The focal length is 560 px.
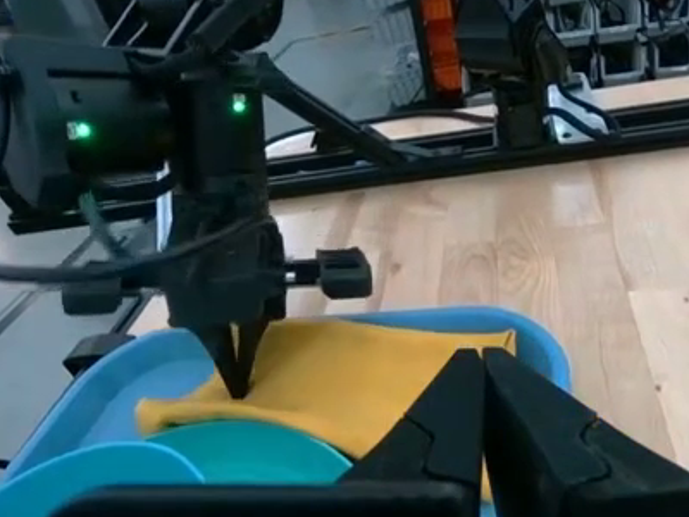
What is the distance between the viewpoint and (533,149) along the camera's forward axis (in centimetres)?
54.9

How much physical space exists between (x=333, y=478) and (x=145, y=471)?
10.0 cm

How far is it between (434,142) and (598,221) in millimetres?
225

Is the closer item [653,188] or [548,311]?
[548,311]

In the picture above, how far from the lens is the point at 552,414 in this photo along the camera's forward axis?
2.81 inches

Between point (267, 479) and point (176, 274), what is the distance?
0.423 feet

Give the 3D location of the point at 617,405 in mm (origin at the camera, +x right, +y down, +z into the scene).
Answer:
(160, 87, 306)

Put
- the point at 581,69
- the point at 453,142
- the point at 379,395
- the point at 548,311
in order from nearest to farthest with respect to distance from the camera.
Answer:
the point at 379,395, the point at 548,311, the point at 453,142, the point at 581,69

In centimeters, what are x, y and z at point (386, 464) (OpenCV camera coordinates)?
(0.5, 2.3, 6.1)

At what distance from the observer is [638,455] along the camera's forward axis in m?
0.059

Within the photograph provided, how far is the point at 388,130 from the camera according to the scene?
2.351 ft

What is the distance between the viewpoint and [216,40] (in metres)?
0.299

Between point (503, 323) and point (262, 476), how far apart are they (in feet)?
0.582

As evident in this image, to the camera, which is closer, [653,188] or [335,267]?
[335,267]

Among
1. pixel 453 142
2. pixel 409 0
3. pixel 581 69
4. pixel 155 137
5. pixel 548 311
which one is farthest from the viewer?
pixel 409 0

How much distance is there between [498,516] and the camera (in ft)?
0.282

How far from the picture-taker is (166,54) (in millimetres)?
301

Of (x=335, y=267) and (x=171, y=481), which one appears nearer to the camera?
(x=171, y=481)

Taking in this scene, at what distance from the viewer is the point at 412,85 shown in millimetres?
2645

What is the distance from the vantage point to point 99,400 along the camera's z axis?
1.429ft

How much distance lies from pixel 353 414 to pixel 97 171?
0.637ft

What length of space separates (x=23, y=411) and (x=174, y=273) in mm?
1812

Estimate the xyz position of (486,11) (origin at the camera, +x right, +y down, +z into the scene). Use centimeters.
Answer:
(12.5, -21.7, 48.1)
